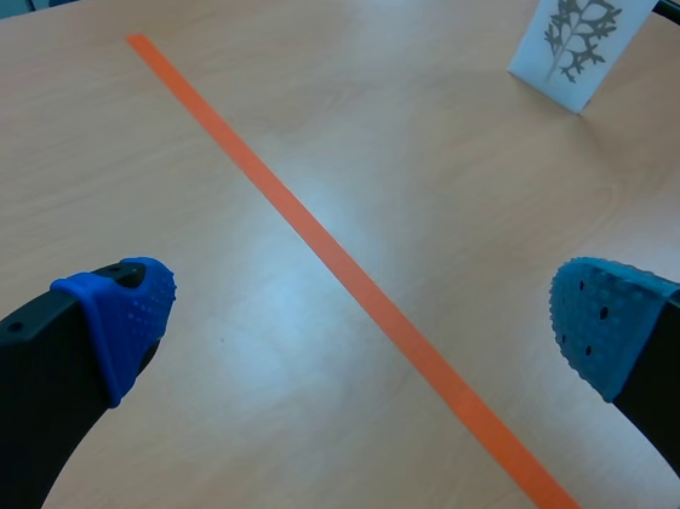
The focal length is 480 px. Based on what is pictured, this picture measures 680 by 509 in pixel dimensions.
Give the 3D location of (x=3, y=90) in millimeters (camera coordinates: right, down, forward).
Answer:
(-311, -152, 427)

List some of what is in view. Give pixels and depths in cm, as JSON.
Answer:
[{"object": "compound leaf", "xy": [588, 24], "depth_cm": 44.0}]

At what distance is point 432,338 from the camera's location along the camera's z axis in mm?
326

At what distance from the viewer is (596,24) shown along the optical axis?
435 millimetres

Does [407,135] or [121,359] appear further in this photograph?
[407,135]

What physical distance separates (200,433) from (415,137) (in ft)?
1.023

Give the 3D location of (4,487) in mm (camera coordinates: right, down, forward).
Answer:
(-48, 33, 65)

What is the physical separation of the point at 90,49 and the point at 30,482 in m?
0.516

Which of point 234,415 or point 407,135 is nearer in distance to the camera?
point 234,415

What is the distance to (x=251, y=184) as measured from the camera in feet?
1.279

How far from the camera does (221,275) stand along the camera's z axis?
1.108 ft

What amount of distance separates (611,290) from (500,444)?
231mm

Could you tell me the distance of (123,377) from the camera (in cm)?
9.1

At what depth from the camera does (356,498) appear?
26.4cm

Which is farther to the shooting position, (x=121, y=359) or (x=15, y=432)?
(x=121, y=359)

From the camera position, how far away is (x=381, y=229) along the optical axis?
1.238 feet

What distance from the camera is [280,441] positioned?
0.277 meters

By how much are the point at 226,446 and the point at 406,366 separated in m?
0.123
